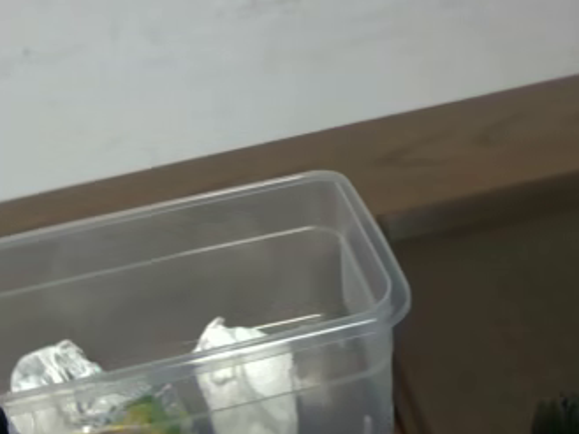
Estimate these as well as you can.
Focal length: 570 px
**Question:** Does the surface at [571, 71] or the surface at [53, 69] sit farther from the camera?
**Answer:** That's the surface at [571, 71].

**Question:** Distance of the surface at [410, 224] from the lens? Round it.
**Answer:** It's about 43cm away.

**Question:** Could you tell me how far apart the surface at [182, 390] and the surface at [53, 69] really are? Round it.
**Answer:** Around 44cm.

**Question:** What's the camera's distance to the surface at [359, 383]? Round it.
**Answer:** It's 25cm away.

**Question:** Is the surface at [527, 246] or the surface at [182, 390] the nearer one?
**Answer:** The surface at [182, 390], it seems.

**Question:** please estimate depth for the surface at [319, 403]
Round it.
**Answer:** Somewhere near 25cm.

